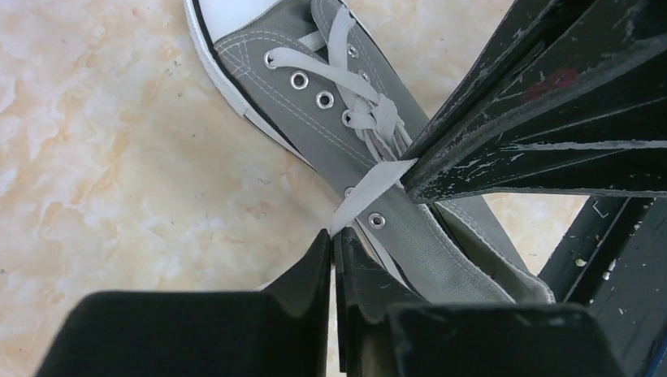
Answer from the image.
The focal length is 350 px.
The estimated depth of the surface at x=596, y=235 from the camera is 26 centimeters.
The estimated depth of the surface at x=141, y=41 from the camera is 21 centimeters.
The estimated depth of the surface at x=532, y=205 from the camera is 24 centimeters.
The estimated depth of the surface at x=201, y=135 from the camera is 21 centimeters.
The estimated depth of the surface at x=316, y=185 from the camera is 22 centimeters.
